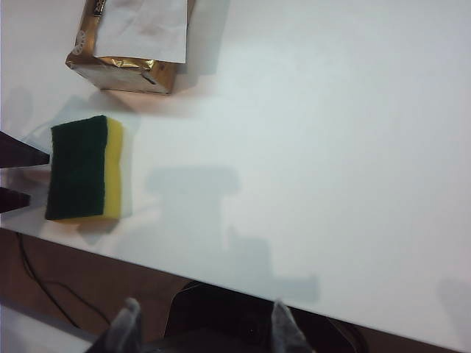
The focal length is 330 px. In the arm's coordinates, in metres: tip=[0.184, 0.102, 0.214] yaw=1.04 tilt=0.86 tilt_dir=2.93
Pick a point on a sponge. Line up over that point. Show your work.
Sponge: at (85, 178)
Where the gripper would land: (313, 278)
Error right in the image ≈ -0.216 m
Error up in the image ≈ 0.089 m
Image right, in the arm's axes = (cos(yaw), sin(yaw)) = (cos(1.04), sin(1.04)) = (0.506, 0.862)
Image up, in the arm's axes = (-sin(yaw), cos(yaw)) = (-0.862, 0.506)
Move = error right · image right + error up · image up = -0.216 · (0.506, 0.862) + 0.089 · (-0.862, 0.506) = (-0.186, -0.141) m
New position = tip + move = (0.184, 0.102) + (-0.186, -0.141) = (-0.002, -0.039) m
Distance to move = √((-0.186)² + (-0.141)²) = 0.233 m
Lined up before moving (within 0.02 m)? 0.233 ≥ 0.02, so no
